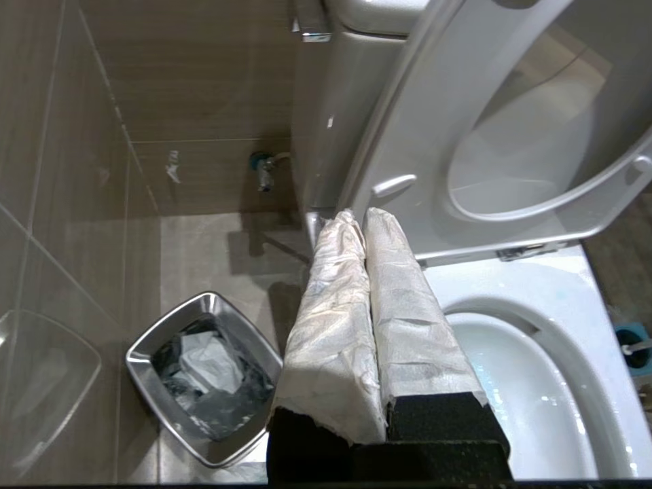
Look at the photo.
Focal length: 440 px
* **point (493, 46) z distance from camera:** 13 inches
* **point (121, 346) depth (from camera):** 26 inches
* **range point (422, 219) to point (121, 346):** 19 inches
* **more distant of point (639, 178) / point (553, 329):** point (553, 329)
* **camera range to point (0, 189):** 13 inches
